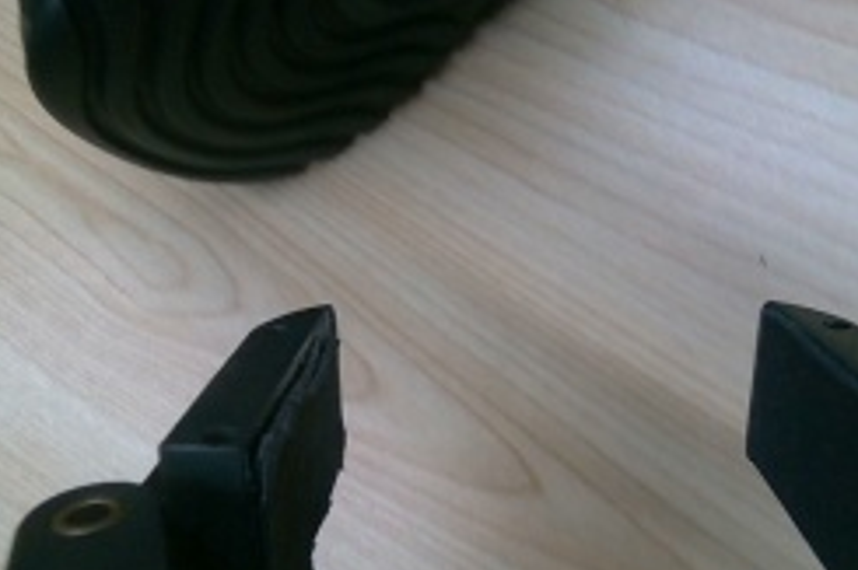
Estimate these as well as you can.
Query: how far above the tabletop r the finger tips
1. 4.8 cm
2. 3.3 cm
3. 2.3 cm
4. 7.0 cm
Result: 1
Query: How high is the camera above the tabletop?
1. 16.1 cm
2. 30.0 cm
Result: 1
